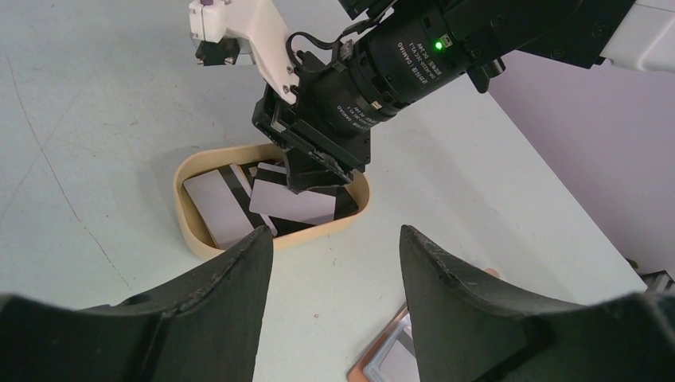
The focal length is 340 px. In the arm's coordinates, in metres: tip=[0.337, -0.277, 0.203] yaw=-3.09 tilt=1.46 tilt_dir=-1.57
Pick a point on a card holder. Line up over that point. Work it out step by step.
Card holder: at (390, 362)
Where the gripper would land: (253, 322)
Offset right in the picture ≈ 0.126 m
Offset up in the picture ≈ -0.029 m
Picture right, in the arm's axes = (cos(yaw), sin(yaw)) = (cos(-3.09), sin(-3.09)) = (-0.999, -0.052)
Picture up, in the arm's axes = (-sin(yaw), cos(yaw)) = (0.052, -0.999)
Move = offset right × picture right + offset up × picture up = 0.126 × (-0.999, -0.052) + (-0.029) × (0.052, -0.999) = (-0.127, 0.022) m
Target = tip + move = (0.337, -0.277) + (-0.127, 0.022) = (0.210, -0.255) m
Length of the move = √((-0.127)² + 0.022²) = 0.129 m
Lined up to begin with (within 0.02 m)? 0.129 ≥ 0.02, so no
